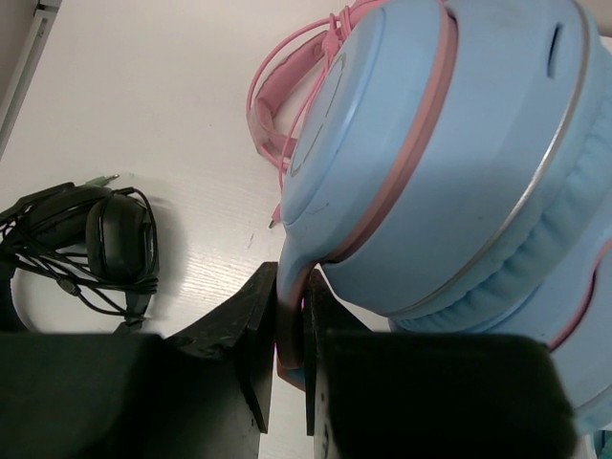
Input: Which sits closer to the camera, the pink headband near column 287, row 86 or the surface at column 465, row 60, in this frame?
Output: The surface at column 465, row 60.
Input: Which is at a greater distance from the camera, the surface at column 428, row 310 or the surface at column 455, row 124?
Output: The surface at column 428, row 310.
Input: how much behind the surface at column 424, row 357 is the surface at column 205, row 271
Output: 362 millimeters.
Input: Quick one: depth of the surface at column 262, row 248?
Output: 398 millimeters.
